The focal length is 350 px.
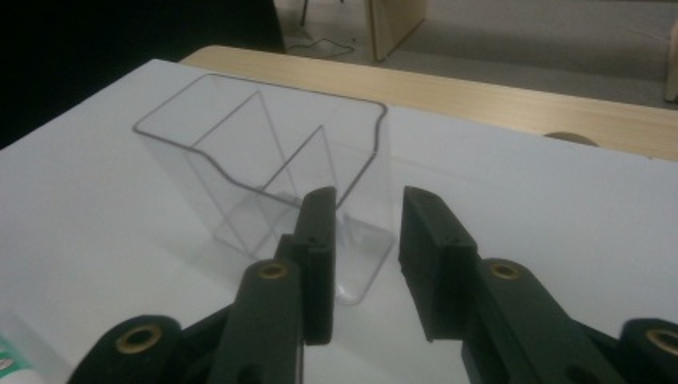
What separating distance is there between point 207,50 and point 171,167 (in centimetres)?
44.3

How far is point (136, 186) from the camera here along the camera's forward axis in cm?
31.6

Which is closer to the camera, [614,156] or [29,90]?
[614,156]

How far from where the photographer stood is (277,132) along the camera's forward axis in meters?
0.22

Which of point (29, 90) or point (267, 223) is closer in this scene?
point (267, 223)

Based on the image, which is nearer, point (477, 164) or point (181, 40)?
point (477, 164)

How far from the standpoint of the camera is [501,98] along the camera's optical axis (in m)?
0.36

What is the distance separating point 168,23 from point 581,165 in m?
1.04

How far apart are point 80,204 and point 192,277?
0.523 feet

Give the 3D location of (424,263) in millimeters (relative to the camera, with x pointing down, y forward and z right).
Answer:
(17, 81, 20)

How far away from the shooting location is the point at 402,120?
321mm

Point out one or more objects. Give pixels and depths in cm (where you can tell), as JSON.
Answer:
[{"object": "clear organizer", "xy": [264, 181]}, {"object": "white tabletop", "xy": [96, 240], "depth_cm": 27.7}]

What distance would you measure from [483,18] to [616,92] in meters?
0.88

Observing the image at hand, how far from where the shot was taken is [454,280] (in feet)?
0.24

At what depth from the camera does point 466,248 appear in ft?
0.24

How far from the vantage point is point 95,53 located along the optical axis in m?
0.80

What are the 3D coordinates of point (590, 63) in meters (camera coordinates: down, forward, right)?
(-0.554, 1.484, 1.086)

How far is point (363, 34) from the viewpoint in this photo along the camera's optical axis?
2.01 metres
